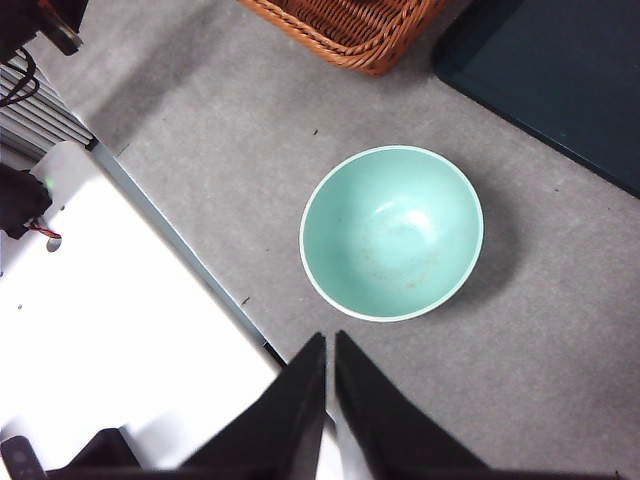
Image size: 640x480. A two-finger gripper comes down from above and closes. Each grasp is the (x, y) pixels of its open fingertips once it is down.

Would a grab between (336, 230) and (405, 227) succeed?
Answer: No

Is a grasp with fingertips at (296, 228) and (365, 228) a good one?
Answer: Yes

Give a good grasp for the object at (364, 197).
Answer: [[417, 214], [494, 181]]

